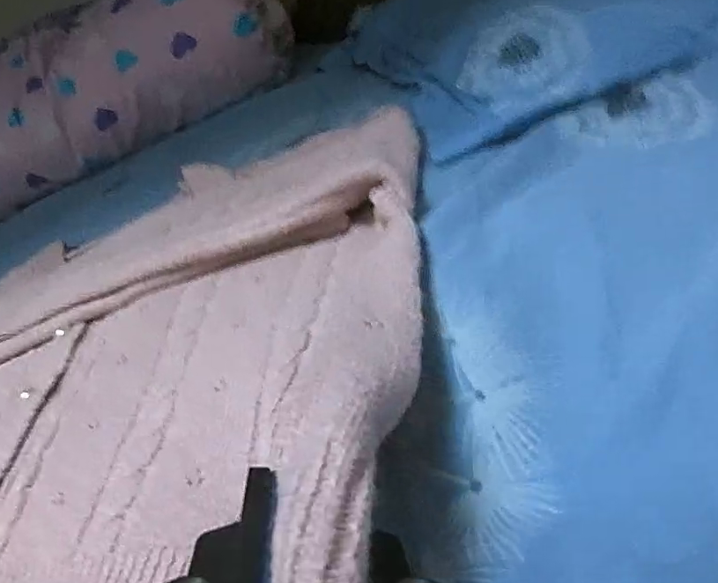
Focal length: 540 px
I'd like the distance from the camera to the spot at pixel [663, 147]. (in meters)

Roughly 0.28 meters

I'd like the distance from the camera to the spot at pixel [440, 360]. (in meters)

Roughly 0.19 meters

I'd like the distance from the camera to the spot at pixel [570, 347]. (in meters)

Roughly 0.18 meters

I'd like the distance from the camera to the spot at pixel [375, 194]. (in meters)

Roughly 0.29 meters

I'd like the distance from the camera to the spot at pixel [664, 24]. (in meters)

Roughly 0.35 meters

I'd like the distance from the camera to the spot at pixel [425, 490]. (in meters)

Roughly 0.15 meters

